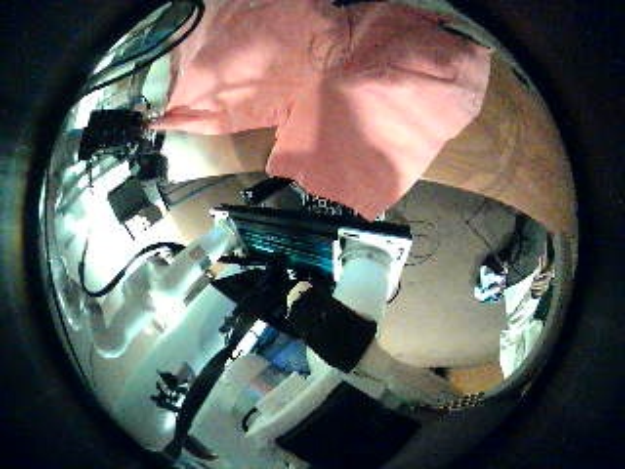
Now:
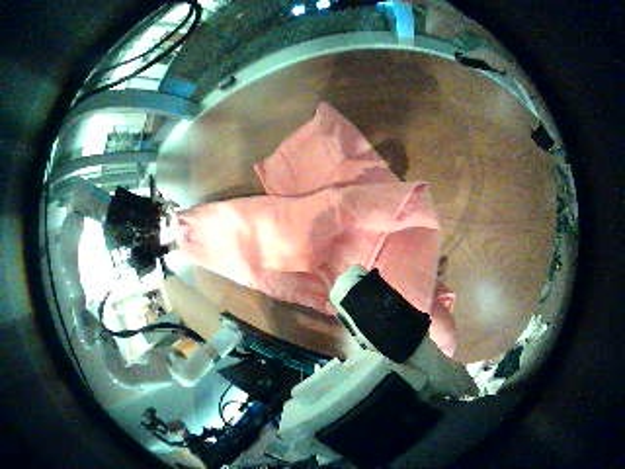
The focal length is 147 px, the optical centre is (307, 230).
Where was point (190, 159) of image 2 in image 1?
out of view
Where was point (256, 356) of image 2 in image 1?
[258, 259]
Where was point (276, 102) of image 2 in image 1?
out of view
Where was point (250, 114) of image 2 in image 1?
out of view
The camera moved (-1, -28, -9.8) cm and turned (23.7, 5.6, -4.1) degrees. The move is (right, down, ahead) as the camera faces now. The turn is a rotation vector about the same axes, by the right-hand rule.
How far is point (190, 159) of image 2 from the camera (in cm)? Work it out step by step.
Match in image 1: out of view, so can't triangulate
Estimated depth ~ 34.4 cm
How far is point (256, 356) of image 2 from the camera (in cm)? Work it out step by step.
Match in image 1: (258, 259)
Lens distortion: too large to triangulate
Estimated depth ~ 50.1 cm
